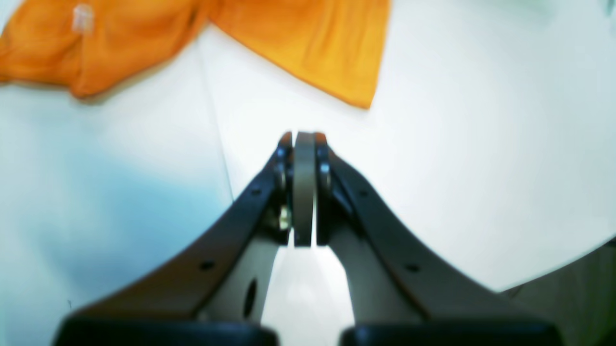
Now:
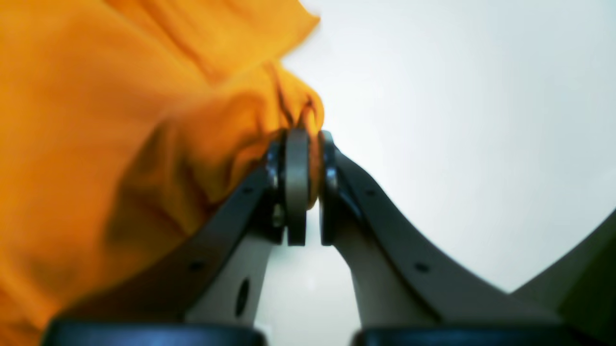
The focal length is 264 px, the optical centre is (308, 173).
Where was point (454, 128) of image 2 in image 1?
[459, 161]
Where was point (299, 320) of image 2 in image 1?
[334, 267]
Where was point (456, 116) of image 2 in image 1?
[461, 153]
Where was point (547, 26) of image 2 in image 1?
[530, 110]
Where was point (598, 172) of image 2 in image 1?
[565, 218]
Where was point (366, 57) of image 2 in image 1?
[406, 104]
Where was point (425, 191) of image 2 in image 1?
[435, 199]
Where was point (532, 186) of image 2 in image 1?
[513, 215]
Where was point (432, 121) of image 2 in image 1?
[445, 153]
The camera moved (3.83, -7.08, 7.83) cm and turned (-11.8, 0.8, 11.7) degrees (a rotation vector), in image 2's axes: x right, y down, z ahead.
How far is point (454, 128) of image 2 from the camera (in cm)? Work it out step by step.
Same point in image 1: (459, 161)
Lens distortion: small
Corrected for the turn = (459, 161) rotated by (11.8, -0.8, -11.7) degrees = (449, 74)
Disparity in y = 74 - 128 = -54 px
Pixels from centre = 74 - 173 = -99 px
Depth = (focal length * move down - pixels from centre * move ahead) / disparity = (264 * (-7.08) - (-99) * 7.83) / (-54) = (-1869.12 - (-775.17)) / (-54) = -1093.95 / (-54) = 20.3 cm
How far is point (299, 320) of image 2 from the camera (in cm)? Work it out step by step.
Same point in image 1: (334, 267)
Lens distortion: small
Corrected for the turn = (334, 267) rotated by (11.8, -0.8, -11.7) degrees = (341, 203)
Disparity in y = 203 - 320 = -117 px
Pixels from centre = 203 - 173 = 30 px
Depth = (focal length * move down - pixels from centre * move ahead) / disparity = (264 * (-7.08) - 30 * 7.83) / (-117) = (-1869.12 - 234.9) / (-117) = -2104.02 / (-117) = 18.0 cm
